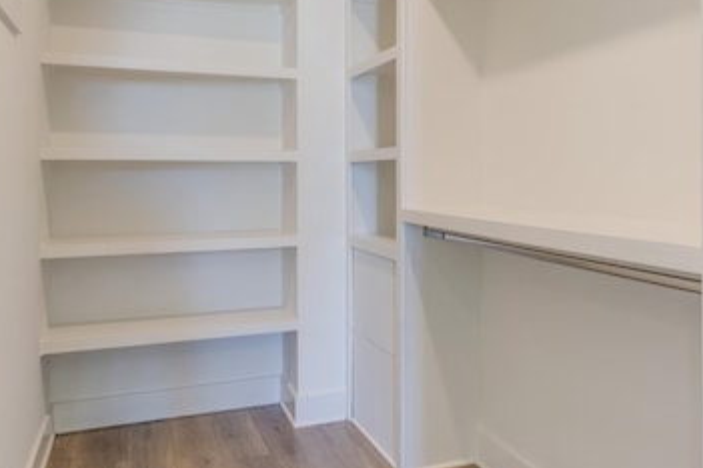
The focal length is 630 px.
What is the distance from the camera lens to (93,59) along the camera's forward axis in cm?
259

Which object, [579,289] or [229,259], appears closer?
[579,289]

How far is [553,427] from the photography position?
83.6 inches

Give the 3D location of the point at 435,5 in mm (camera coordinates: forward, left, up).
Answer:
(2316, -323, 882)

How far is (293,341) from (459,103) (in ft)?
4.69

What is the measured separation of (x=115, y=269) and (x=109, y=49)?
102 centimetres

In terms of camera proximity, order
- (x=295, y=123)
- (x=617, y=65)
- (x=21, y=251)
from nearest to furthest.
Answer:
1. (x=617, y=65)
2. (x=21, y=251)
3. (x=295, y=123)

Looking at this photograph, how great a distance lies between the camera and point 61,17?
111 inches

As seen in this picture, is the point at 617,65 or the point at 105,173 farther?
the point at 105,173

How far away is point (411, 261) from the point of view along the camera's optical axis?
240 cm

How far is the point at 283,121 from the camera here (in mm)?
3125

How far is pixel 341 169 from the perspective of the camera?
9.59 ft

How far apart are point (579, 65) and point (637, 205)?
491 mm

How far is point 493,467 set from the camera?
2.44m

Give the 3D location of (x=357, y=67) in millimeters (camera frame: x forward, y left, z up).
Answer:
(2761, -29, 756)

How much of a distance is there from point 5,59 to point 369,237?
5.13ft

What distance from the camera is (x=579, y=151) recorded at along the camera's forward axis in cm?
190

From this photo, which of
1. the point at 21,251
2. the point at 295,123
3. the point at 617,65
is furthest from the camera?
the point at 295,123

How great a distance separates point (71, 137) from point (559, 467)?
95.3 inches

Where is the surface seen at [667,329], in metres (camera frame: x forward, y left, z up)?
(1.64, -0.84, -0.25)

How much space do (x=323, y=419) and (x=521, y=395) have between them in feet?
3.47

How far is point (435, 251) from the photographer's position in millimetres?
2426

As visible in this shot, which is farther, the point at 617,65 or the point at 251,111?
the point at 251,111
